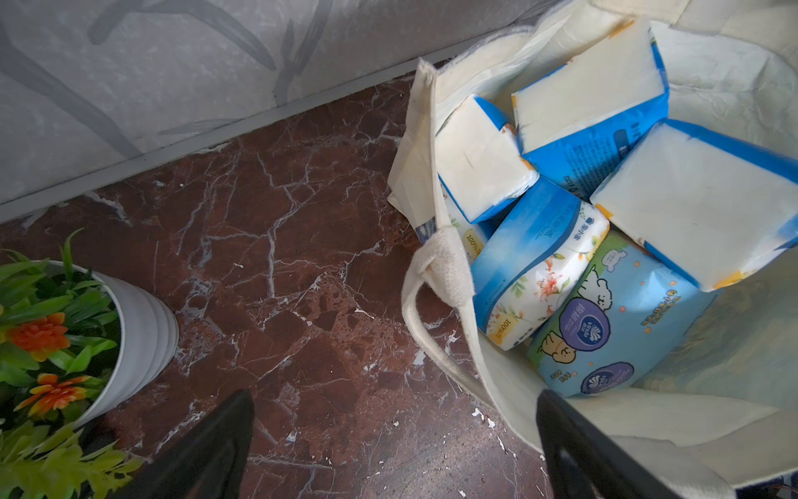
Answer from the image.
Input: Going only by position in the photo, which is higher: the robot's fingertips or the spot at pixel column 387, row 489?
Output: In the photo, the robot's fingertips appear higher than the spot at pixel column 387, row 489.
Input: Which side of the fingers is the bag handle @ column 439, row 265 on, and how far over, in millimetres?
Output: Something like 21 mm to the right.
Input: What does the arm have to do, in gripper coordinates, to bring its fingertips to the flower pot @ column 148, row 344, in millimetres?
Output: The fingertips will meet the flower pot @ column 148, row 344 after a gripper-frame move of 223 mm to the left, 96 mm down and 125 mm forward.
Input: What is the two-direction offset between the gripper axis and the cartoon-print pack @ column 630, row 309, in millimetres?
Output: The alignment correction needed for the cartoon-print pack @ column 630, row 309 in the gripper's frame is 173 mm to the right and 43 mm down.
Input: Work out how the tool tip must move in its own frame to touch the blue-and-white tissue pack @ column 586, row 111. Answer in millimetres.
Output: The gripper should go 135 mm to the right, 79 mm up and 157 mm forward.
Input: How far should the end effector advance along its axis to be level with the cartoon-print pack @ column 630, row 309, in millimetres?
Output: About 103 mm, forward only.
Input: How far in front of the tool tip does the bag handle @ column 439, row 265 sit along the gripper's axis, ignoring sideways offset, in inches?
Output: Around 2.4 in forward.
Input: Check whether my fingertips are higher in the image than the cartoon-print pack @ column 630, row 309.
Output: No.
